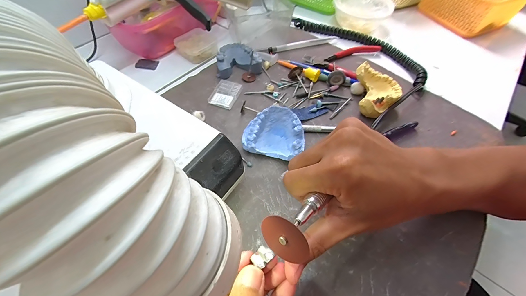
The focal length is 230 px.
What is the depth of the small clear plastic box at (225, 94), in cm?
32.1
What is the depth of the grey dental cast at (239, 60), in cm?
35.1
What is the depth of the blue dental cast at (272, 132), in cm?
26.3
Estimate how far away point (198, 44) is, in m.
0.36
